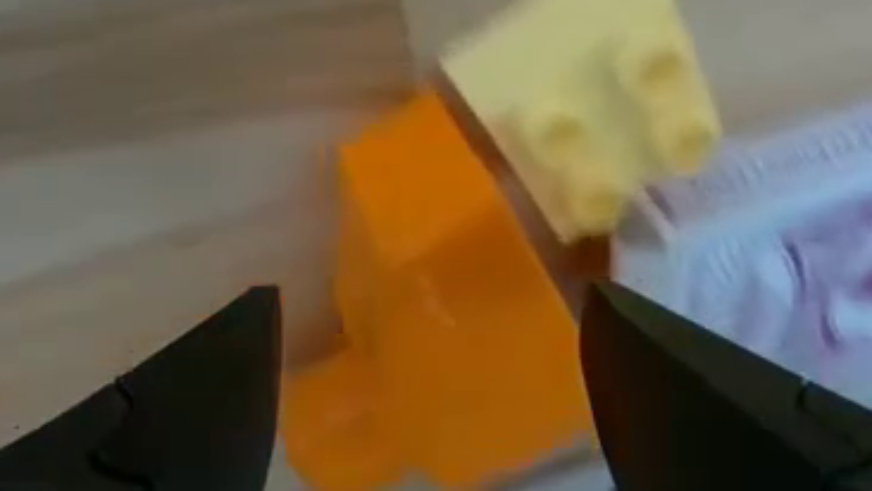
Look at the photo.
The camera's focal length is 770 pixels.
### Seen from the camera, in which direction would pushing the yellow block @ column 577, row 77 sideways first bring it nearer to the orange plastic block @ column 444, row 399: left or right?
Left.

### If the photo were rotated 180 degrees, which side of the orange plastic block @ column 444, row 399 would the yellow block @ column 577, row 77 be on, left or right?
Left.

